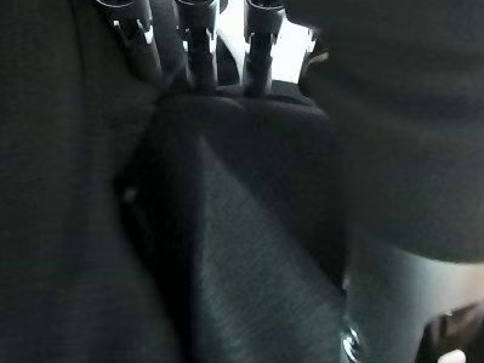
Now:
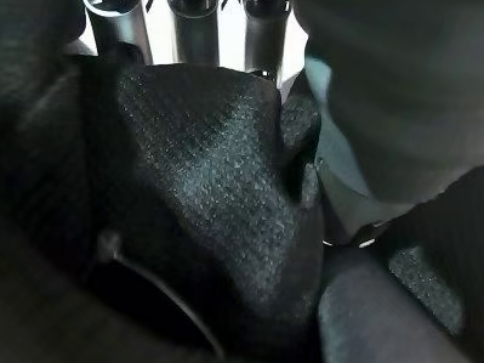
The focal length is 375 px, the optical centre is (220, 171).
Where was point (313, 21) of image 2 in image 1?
on the gripper
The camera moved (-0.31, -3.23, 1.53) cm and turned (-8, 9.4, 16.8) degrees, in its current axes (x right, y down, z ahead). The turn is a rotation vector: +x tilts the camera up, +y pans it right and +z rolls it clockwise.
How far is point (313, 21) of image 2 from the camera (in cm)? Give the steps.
Match in image 1: it moves with the camera, so can't triangulate
Estimated depth ~ 8.3 cm
